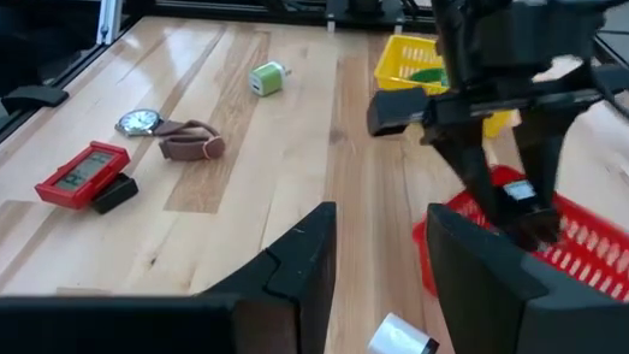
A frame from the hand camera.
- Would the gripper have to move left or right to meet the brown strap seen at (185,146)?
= left
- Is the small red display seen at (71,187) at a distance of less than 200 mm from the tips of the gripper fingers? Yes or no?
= No.
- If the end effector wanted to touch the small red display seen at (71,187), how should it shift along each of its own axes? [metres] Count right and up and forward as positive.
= [-0.227, -0.078, 0.180]
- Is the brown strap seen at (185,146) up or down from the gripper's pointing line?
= down
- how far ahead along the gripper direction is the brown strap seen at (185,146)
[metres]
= 0.244
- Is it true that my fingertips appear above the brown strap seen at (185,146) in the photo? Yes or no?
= No.
